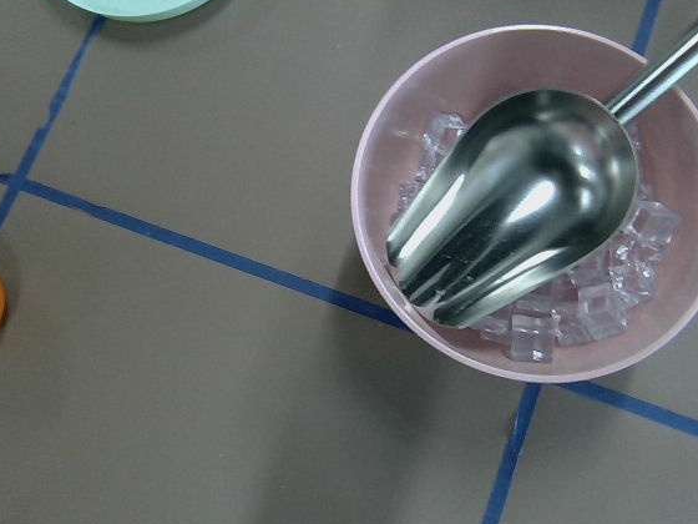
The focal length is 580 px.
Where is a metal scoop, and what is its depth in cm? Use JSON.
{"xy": [535, 187], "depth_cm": 32.4}
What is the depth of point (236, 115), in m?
0.43
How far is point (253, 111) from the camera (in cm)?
43.3
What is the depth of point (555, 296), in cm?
34.3
